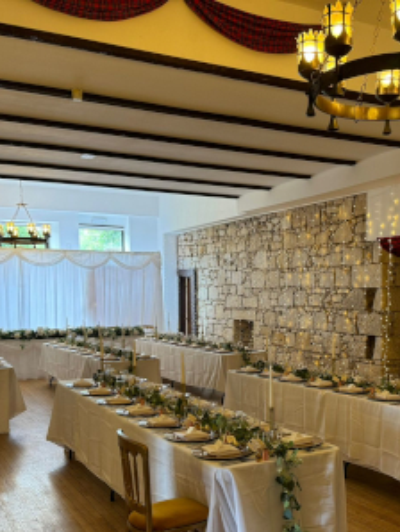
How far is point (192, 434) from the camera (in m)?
4.06
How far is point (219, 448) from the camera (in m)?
3.62
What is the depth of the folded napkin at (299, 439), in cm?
383.0
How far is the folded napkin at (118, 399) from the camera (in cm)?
527.0
